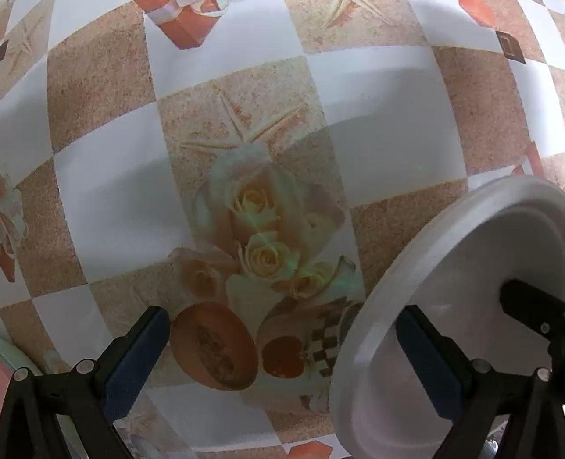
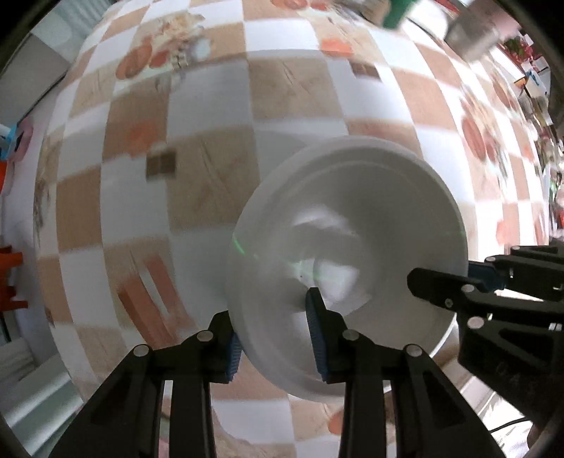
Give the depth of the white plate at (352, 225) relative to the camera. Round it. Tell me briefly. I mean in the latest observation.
13 centimeters from the camera.
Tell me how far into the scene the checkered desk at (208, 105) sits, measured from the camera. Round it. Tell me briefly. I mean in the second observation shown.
13 centimeters, roughly.
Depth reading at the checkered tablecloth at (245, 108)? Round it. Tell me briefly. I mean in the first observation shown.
The camera is 10 centimeters from the checkered tablecloth at (245, 108).
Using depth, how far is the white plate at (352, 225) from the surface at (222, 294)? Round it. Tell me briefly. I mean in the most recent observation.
About 10 centimeters, straight-line.
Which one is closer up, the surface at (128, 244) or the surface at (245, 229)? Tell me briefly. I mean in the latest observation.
The surface at (245, 229), by the look of it.
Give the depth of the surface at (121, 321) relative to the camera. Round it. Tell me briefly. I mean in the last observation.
Somewhere near 13 centimeters.
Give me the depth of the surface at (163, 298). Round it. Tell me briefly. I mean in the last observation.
That's 14 centimeters.
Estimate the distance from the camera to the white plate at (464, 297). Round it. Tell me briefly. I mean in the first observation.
About 12 centimeters.
